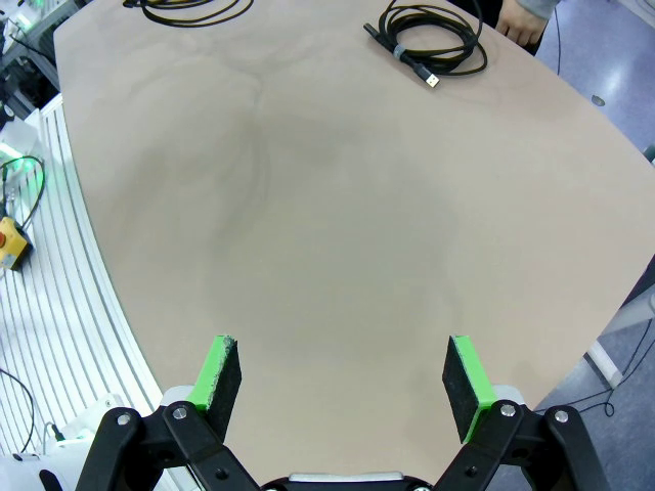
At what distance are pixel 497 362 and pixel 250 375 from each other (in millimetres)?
216

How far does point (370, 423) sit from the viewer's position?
28.6 centimetres

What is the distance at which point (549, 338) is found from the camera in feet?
0.950

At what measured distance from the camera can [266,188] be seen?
1.230 ft

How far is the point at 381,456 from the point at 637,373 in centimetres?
128.6

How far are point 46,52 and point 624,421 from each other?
3.066 meters

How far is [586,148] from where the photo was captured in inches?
13.75

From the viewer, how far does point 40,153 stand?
0.674 meters

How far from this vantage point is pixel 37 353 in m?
0.504

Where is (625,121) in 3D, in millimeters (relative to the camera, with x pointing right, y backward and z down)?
(1436, -1316, -643)

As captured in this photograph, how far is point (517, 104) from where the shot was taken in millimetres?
379

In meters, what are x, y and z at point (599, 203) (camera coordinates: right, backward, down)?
(0.290, -0.326, -0.055)

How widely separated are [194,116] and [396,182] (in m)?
0.267

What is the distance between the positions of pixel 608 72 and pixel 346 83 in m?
1.963

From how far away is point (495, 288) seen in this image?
0.312 meters

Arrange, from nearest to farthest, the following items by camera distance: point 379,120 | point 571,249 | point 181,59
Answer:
point 571,249 → point 379,120 → point 181,59

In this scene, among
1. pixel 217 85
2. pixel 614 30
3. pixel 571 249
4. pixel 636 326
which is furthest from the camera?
pixel 614 30

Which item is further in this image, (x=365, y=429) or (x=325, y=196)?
(x=325, y=196)

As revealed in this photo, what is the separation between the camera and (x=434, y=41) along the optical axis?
428mm

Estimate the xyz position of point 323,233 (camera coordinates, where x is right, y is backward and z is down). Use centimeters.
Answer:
(-0.6, -35.0, -1.9)

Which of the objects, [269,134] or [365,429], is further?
[269,134]

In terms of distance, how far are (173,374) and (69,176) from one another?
571 millimetres

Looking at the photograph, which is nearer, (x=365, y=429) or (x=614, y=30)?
(x=365, y=429)
